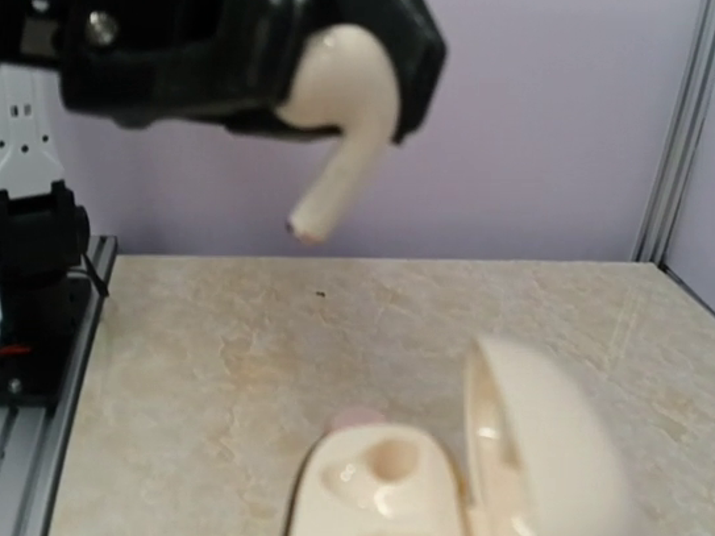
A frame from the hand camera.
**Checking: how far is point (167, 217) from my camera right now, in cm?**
78

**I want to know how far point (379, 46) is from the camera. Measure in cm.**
9

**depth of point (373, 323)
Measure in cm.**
68

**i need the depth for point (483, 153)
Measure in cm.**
83

